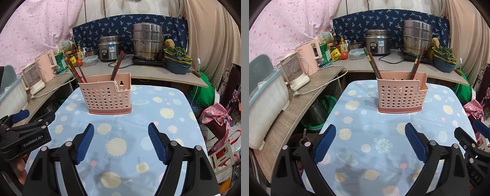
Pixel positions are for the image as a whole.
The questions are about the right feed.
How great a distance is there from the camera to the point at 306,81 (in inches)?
17.87

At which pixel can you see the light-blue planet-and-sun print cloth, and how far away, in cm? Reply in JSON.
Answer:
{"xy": [377, 151], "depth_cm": 24.6}

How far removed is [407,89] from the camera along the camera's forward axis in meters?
0.277

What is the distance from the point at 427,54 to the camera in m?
0.643

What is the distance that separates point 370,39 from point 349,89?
0.527 m

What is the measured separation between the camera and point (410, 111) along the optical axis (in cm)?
34.2

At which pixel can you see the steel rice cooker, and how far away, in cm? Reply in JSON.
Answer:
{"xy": [378, 42], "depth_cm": 70.5}

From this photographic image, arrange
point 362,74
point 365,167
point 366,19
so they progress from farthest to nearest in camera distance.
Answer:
point 366,19 > point 362,74 > point 365,167

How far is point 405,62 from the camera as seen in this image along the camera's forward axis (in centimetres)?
67.5

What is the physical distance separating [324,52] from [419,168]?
2.979ft

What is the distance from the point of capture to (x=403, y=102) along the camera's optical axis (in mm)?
314

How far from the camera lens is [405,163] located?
203 mm

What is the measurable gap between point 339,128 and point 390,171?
0.225 m

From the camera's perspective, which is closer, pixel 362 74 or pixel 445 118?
pixel 445 118

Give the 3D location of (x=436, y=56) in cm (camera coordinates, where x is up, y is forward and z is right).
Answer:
(32.5, 54.1, 52.7)

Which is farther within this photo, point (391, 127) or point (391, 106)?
point (391, 106)

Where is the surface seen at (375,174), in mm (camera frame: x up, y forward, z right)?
(-209, 190, 17)

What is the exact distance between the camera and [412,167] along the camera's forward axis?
188 millimetres

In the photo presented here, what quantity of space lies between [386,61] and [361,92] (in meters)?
0.352
